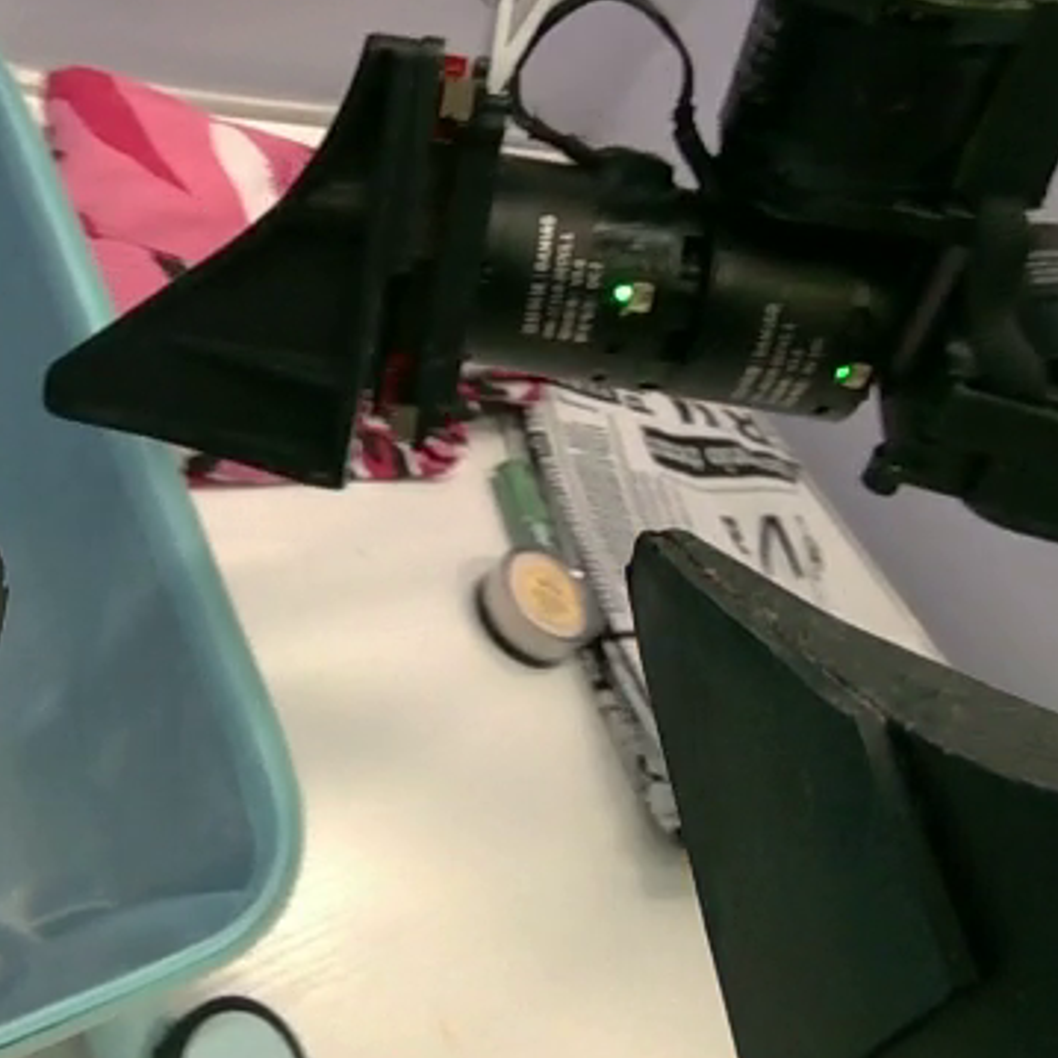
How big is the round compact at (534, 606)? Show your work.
Physical size ≈ 6.0 cm
Endpoints: (497, 563), (574, 653)
Size in pixels = √((574 − 497)² + (653 − 563)²) = 118 px
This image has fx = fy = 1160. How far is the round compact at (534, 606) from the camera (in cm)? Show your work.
Depth = focal length × physical size ÷ size in pixels = 1160 × 6.0 ÷ 118 = 59.0 cm
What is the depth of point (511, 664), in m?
0.600
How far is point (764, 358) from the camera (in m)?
0.279
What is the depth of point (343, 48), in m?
0.842
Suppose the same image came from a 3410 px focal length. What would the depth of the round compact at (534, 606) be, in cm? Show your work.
Depth = focal length × physical size ÷ size in pixels = 3410 × 6.0 ÷ 118 = 173.4 cm
